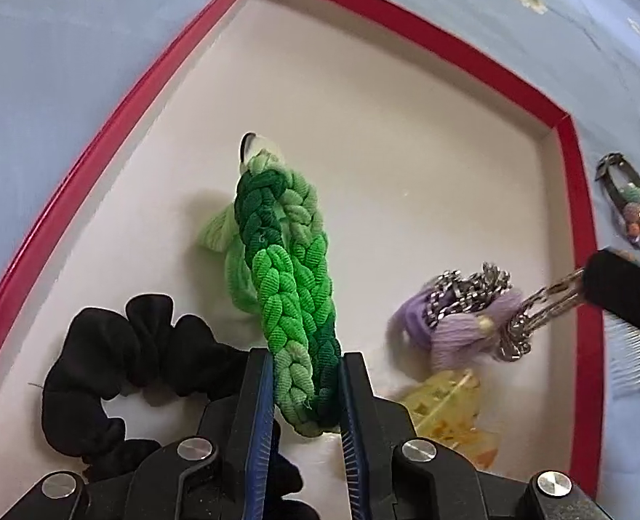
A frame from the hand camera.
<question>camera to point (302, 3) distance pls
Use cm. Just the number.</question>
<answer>23</answer>
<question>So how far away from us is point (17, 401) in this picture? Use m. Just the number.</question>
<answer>0.11</answer>
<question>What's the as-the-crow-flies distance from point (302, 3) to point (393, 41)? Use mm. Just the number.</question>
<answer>57</answer>
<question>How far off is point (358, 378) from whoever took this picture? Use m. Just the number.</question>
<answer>0.11</answer>
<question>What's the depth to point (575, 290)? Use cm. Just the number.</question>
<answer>13</answer>
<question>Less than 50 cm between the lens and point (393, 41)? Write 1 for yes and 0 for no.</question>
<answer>1</answer>
